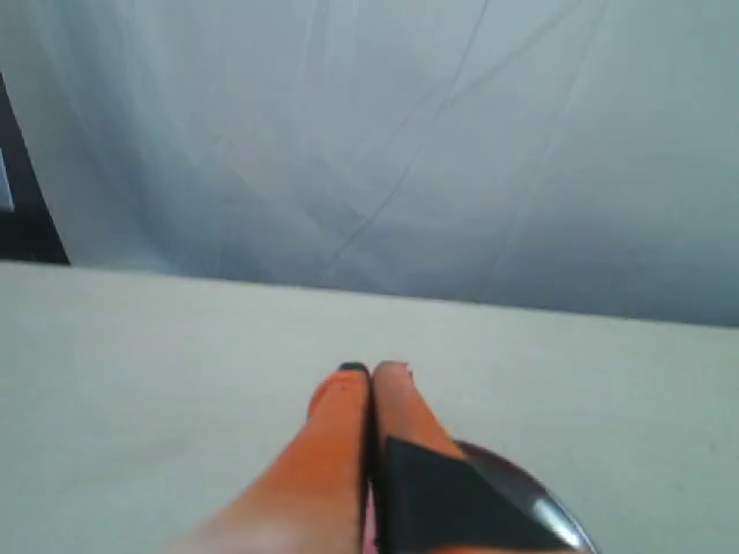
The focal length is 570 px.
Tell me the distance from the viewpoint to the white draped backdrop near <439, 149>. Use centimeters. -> 73.9
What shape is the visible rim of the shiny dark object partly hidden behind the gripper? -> Curved, like an arc
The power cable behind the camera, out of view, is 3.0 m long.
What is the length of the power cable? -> The power cable is 3.0 m long.
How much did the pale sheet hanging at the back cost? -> I can't tell the sheet's price from the photo.
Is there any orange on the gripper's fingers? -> Yes, there is orange.
